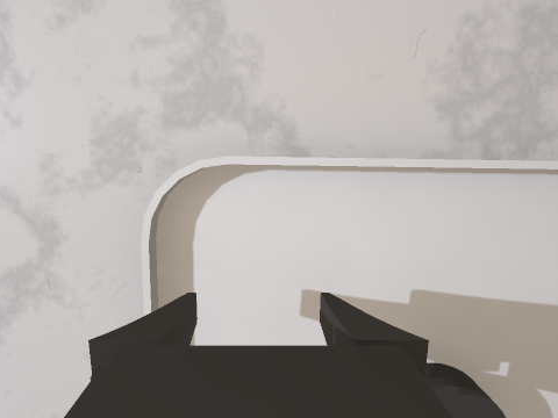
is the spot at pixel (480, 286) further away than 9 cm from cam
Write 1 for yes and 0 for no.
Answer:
1
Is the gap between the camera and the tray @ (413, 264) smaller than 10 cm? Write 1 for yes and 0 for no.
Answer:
0
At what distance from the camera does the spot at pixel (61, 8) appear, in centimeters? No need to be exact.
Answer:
around 15 cm
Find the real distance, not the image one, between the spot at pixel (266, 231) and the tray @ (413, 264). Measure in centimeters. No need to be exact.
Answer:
around 8 cm
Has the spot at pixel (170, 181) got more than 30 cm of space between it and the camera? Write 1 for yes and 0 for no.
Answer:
0
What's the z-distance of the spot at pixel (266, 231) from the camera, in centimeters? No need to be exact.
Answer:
around 17 cm
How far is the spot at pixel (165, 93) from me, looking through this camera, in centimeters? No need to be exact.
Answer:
around 16 cm
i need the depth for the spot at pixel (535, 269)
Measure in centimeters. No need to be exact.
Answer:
around 18 cm
